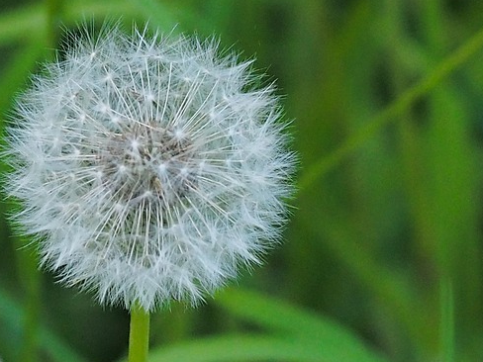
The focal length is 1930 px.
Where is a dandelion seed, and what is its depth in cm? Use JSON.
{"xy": [147, 167], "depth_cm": 29.4}
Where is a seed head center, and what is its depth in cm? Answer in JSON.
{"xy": [146, 164], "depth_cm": 29.4}
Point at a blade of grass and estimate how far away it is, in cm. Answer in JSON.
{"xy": [234, 357], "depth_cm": 37.6}
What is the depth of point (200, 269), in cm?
28.8
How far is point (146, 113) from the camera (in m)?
0.30
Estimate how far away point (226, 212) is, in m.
0.30
